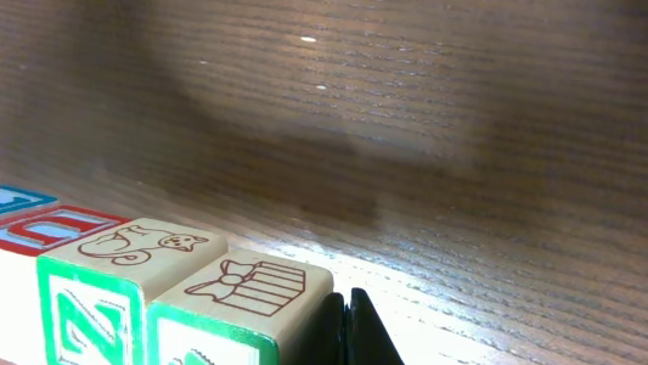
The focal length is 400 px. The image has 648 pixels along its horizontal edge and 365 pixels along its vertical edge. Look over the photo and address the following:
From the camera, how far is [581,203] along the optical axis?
0.115 metres

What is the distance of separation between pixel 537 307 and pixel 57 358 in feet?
0.428

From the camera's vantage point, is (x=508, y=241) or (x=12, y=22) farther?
(x=12, y=22)

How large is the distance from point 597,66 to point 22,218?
0.168 m

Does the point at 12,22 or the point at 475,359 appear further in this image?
the point at 12,22

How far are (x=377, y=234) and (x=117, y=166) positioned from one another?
0.380 ft

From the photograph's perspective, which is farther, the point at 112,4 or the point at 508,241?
the point at 112,4

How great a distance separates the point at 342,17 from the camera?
134 mm

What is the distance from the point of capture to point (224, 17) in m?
0.149

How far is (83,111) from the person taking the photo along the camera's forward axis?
17.6cm

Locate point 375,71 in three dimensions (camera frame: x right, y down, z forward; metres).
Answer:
(0.017, -0.037, 0.132)

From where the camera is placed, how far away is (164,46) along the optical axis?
159mm

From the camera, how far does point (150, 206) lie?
167mm

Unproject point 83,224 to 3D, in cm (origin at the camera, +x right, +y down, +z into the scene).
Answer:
(-6.5, 1.1, 10.9)

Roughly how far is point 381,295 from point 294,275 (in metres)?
0.049

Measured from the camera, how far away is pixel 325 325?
0.244 feet

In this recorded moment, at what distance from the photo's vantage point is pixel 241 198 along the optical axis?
152mm
